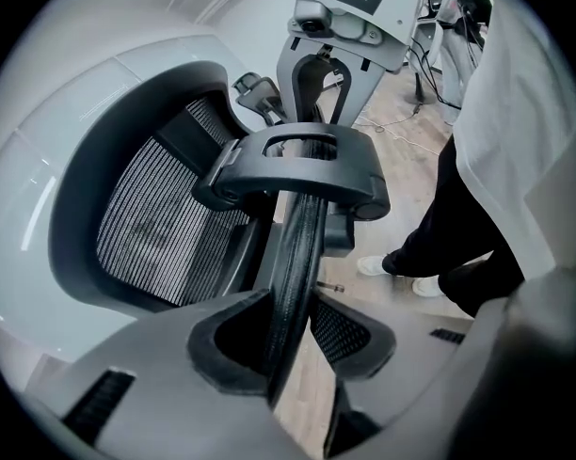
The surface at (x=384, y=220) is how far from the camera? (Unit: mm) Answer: 790 mm
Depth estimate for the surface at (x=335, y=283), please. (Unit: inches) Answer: 31.6 in
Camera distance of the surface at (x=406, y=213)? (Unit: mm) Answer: 724 mm
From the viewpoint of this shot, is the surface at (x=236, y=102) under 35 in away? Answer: No
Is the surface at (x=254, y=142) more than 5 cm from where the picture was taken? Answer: Yes
